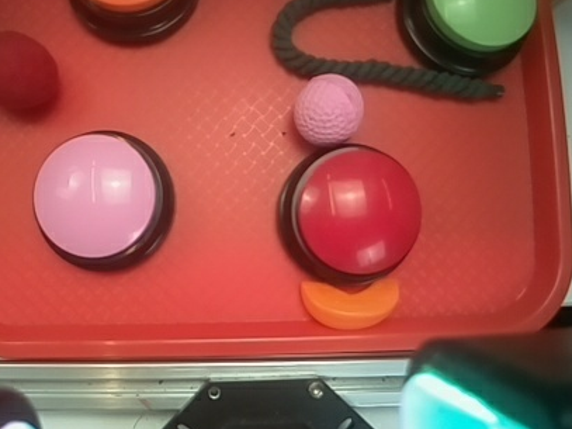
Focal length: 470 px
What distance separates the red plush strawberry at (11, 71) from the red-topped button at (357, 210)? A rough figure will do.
About 214 mm

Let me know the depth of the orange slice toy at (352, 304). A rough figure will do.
About 282 mm

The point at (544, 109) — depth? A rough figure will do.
About 319 mm

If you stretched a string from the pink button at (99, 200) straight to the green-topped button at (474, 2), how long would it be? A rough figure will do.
About 250 mm

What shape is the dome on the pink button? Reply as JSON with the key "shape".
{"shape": "round"}

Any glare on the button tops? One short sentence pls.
Yes, there are bright reflections on the shiny button domes.

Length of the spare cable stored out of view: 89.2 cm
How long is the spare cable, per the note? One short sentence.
The spare cable is 89.2 cm long.

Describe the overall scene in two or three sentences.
A red plastic tray holds several round push buttons with coloured domes and black bases, along with a few loose items such as balls, a rope and an orange wedge-like piece. The view is from above, with a metal rail and dark gripper hardware along the bottom edge.

